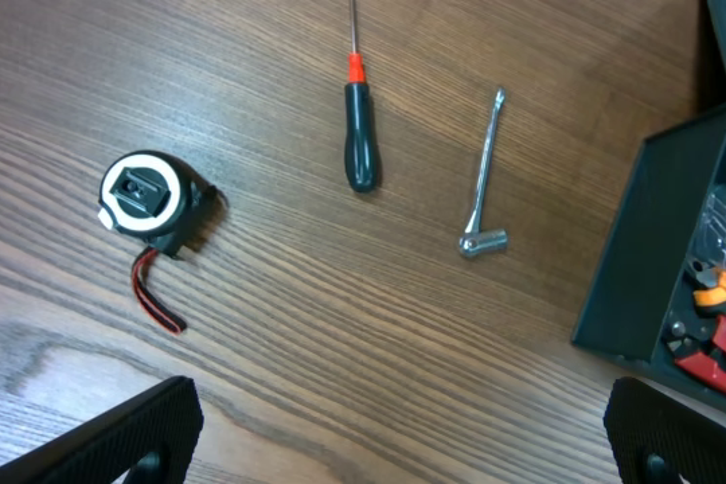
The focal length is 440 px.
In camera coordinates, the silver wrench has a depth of 31 centimeters.
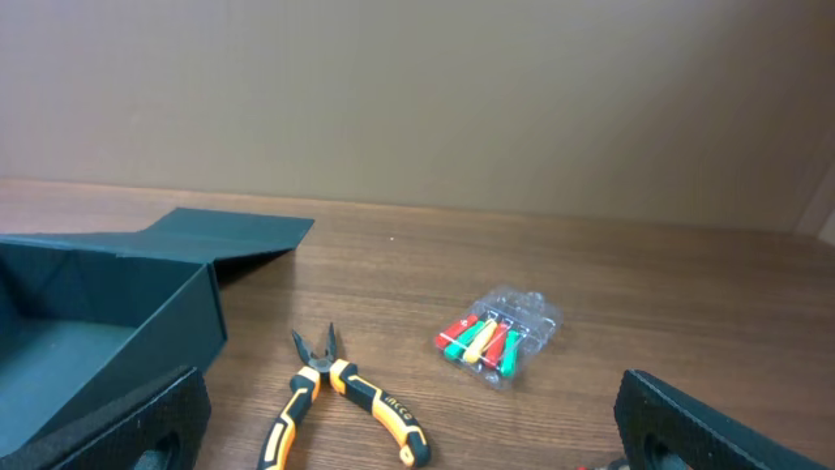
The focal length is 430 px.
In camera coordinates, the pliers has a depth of 32 centimeters.
